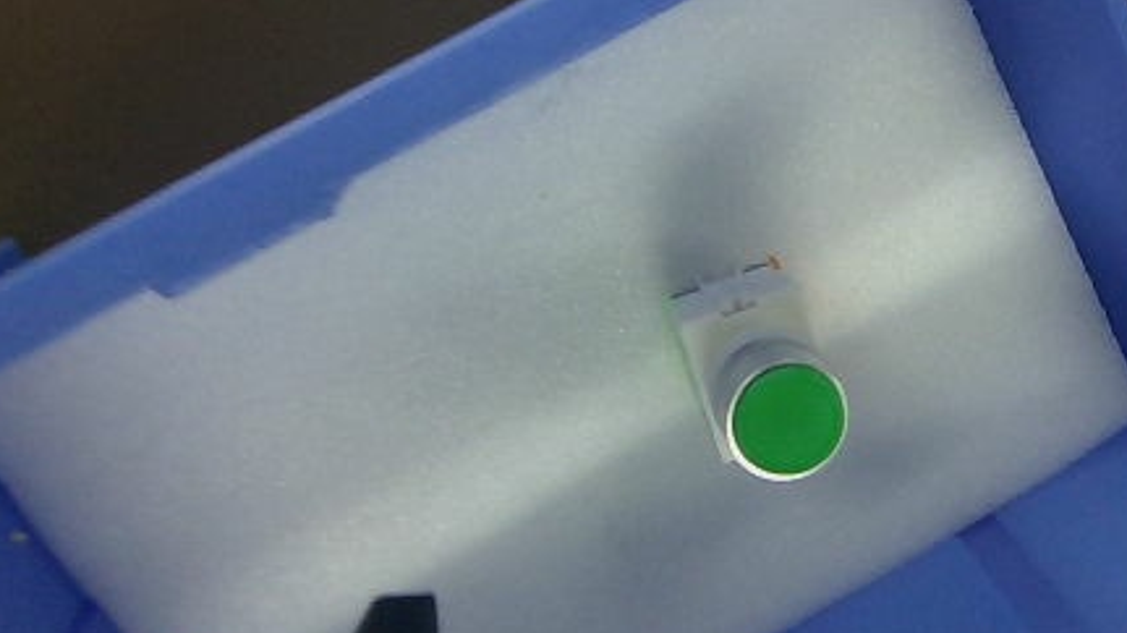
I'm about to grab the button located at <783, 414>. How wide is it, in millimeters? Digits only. 30
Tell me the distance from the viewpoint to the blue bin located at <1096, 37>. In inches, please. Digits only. 11.2
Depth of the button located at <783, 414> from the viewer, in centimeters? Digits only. 30.3
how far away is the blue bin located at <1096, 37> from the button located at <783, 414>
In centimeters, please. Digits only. 11.9
